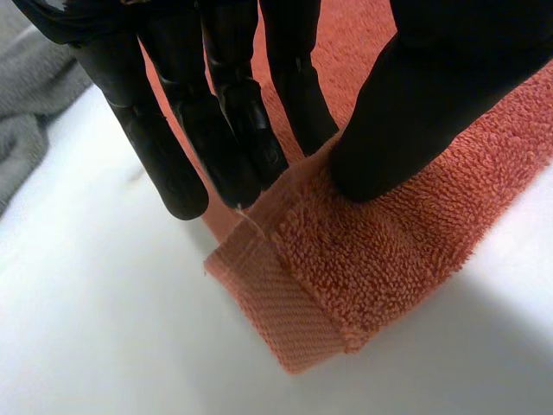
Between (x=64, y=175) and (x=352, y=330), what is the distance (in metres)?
0.25

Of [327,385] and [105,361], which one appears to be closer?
[327,385]

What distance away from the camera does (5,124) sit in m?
0.28

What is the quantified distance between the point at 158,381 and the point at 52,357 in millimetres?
71

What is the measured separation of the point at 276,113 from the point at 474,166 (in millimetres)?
99

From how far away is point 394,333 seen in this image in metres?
0.12

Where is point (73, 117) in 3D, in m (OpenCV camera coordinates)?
(-0.185, -0.085, 0.305)

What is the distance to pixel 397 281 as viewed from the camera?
121mm

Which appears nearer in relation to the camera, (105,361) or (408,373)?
(408,373)

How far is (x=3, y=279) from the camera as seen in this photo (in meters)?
0.23

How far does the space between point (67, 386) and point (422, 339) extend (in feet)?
0.53

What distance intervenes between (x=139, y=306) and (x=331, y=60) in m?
0.17

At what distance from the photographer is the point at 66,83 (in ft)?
1.02

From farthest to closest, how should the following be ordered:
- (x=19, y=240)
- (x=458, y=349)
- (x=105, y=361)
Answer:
(x=19, y=240), (x=105, y=361), (x=458, y=349)

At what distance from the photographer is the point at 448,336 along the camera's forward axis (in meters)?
0.11

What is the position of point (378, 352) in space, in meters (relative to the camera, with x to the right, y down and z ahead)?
(0.036, 0.050, 0.119)

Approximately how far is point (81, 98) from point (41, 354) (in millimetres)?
236

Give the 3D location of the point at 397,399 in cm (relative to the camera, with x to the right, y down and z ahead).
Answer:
(4.0, 6.3, 11.2)

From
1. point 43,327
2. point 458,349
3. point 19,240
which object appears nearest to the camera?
point 458,349

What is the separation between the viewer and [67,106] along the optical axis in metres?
0.32

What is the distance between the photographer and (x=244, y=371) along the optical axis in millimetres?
135

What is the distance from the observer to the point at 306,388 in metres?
0.12

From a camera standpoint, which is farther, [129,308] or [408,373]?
[129,308]
